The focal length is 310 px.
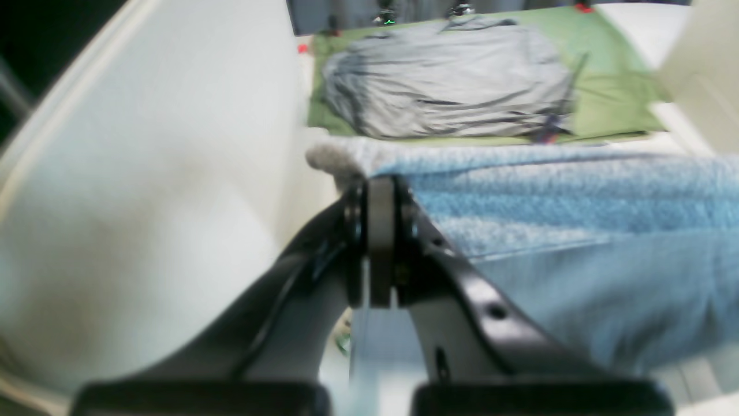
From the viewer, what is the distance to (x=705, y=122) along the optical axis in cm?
61.3

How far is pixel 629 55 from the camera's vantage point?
2.432 feet

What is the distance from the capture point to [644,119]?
0.637 m

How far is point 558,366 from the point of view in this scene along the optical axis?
0.174 feet

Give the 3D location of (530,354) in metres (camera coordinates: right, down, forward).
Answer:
(0.027, 0.025, 0.055)

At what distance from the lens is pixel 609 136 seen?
0.633m

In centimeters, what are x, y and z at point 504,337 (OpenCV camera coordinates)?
(2.4, 2.3, 5.8)

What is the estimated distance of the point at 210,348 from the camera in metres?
0.056

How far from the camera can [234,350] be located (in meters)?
0.056

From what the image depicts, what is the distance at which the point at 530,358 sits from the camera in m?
0.054

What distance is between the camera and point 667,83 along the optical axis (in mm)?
696
